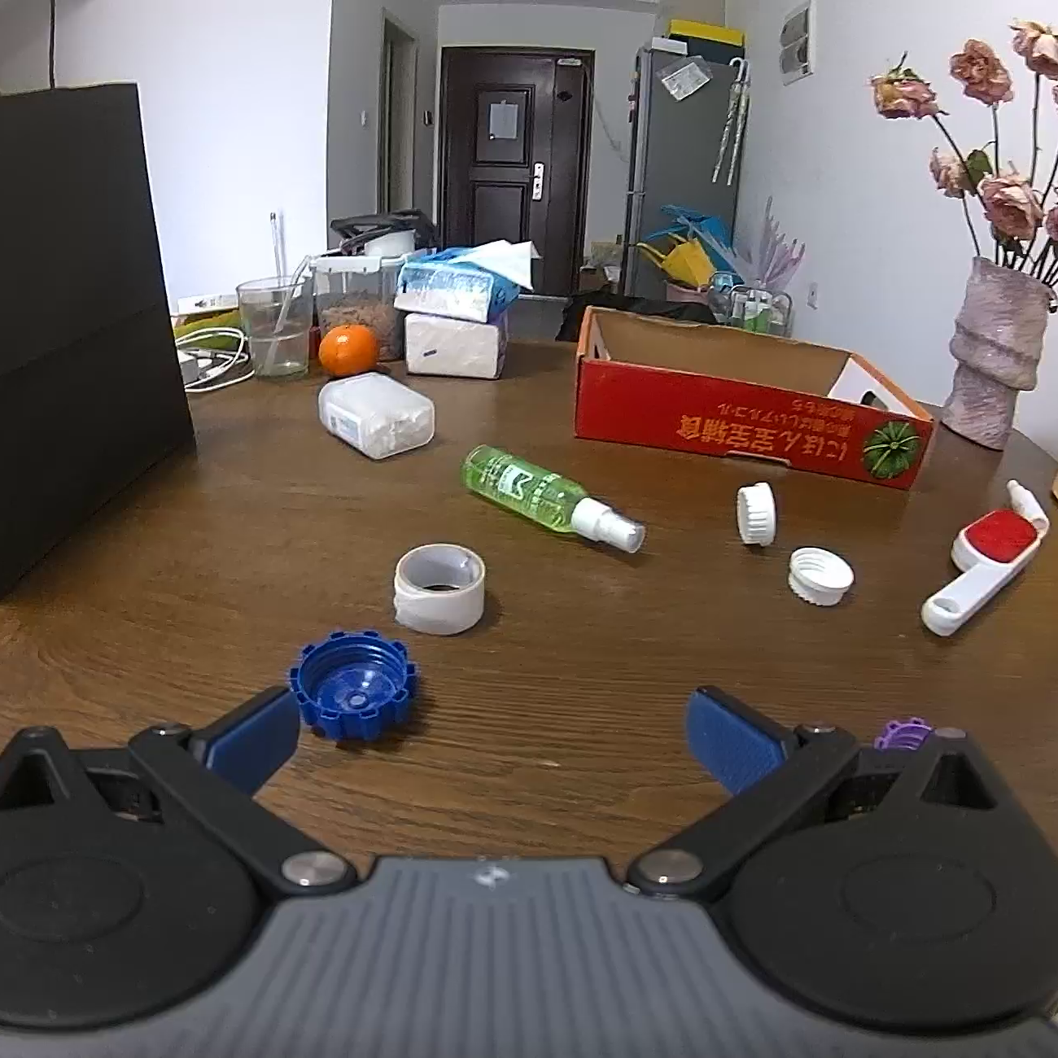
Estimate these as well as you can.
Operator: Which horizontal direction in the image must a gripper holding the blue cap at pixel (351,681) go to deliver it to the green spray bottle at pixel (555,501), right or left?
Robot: right
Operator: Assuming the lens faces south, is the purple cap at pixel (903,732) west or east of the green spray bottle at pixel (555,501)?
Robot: west
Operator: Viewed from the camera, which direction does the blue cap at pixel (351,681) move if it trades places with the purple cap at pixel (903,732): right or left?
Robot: right
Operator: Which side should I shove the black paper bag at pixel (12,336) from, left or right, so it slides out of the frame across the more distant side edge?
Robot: left
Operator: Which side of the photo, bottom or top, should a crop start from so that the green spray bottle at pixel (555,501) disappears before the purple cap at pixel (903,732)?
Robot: top
